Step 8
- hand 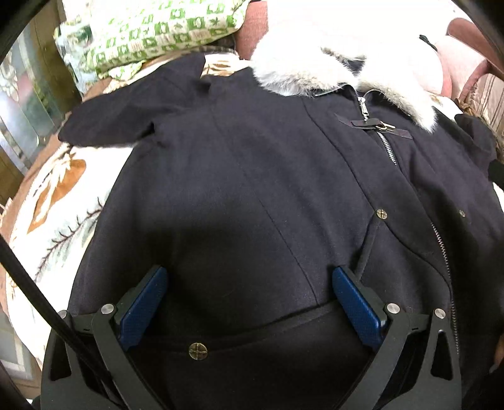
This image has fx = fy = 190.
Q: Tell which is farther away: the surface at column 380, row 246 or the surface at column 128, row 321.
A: The surface at column 380, row 246.
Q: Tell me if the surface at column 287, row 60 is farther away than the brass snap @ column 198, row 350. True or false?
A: True.
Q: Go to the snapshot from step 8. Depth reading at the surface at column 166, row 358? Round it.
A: Approx. 7 cm.
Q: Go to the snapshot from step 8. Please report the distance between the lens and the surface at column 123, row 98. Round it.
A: Approx. 20 cm.
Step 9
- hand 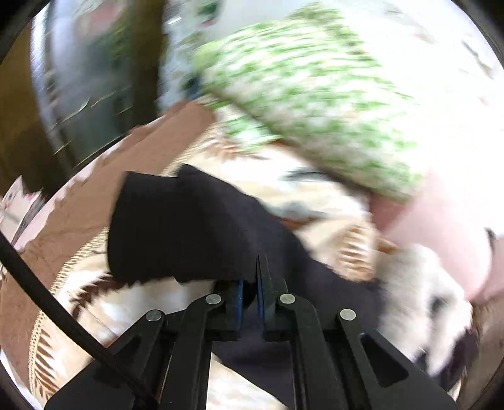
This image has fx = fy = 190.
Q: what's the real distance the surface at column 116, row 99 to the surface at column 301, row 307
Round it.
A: Approx. 82 cm.
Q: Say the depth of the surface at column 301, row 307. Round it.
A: Approx. 7 cm.
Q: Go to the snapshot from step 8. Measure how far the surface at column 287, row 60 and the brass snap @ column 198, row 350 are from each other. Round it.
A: Approx. 33 cm.
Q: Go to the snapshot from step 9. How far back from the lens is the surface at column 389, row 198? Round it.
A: Approx. 30 cm.
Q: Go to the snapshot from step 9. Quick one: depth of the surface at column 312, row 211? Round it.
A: Approx. 33 cm.
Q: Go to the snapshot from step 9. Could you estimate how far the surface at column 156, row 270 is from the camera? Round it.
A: Approx. 15 cm.
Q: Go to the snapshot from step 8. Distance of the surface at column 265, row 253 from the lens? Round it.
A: Approx. 11 cm.
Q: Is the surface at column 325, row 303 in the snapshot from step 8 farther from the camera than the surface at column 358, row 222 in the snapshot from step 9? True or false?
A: False.
